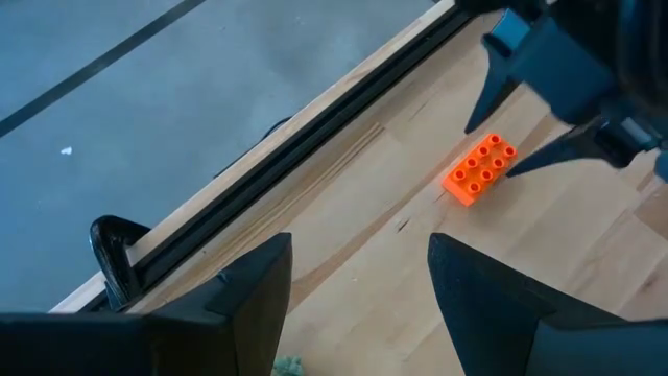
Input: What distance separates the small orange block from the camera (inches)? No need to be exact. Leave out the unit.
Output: 12
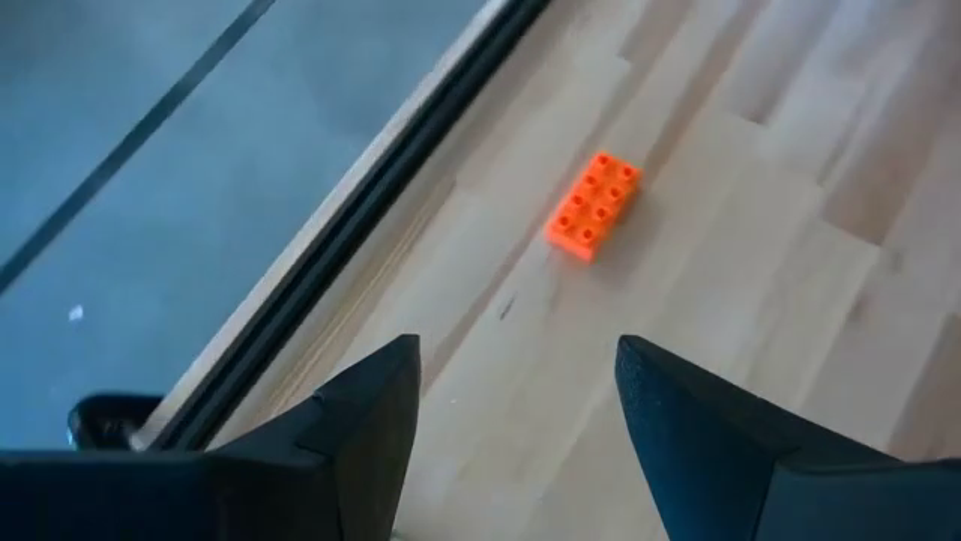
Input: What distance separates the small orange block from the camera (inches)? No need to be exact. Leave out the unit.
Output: 12
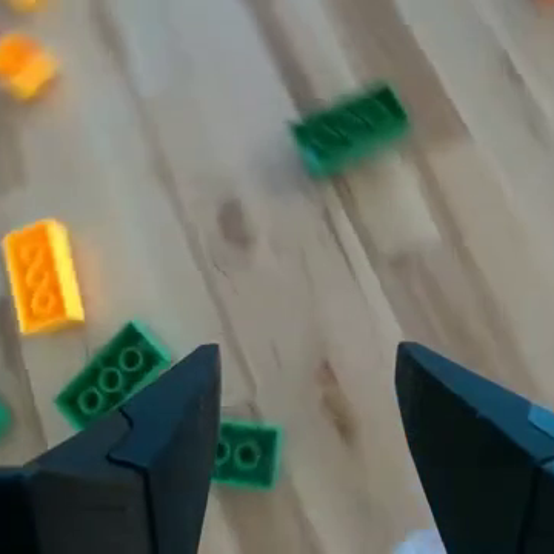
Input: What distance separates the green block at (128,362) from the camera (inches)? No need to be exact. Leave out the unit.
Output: 11
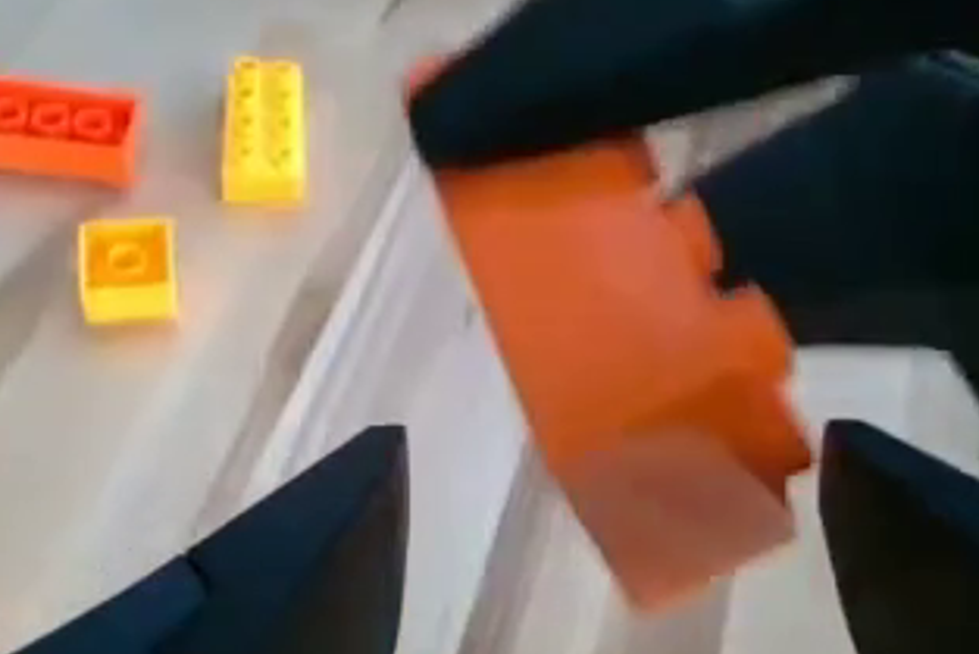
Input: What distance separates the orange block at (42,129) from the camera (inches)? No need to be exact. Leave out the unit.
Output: 15
